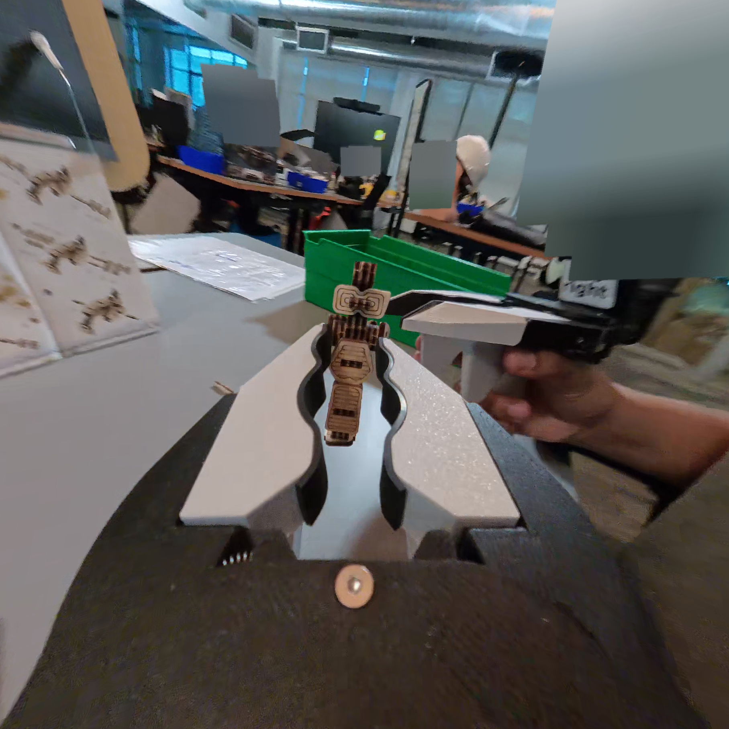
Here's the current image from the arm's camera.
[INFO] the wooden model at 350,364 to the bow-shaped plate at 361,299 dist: 28 millimeters.
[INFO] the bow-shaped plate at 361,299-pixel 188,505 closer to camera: Pixel 188,505.
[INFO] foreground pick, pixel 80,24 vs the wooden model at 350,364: The wooden model at 350,364.
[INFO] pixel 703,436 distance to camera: 254 millimeters.
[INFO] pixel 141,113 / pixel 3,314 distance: 4537 millimeters.
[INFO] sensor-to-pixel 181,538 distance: 59 millimeters.
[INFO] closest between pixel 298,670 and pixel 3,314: Pixel 298,670.
